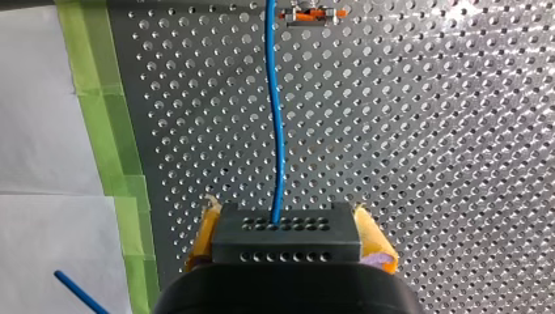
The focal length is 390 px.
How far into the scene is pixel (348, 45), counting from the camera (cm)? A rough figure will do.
39 centimetres
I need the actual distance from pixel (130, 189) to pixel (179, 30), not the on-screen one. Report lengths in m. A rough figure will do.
0.19 metres
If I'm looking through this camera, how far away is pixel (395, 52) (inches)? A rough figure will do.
16 inches
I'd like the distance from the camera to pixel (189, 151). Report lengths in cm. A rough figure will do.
44 centimetres
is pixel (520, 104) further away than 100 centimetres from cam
nope
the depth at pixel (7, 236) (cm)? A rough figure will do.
49 centimetres
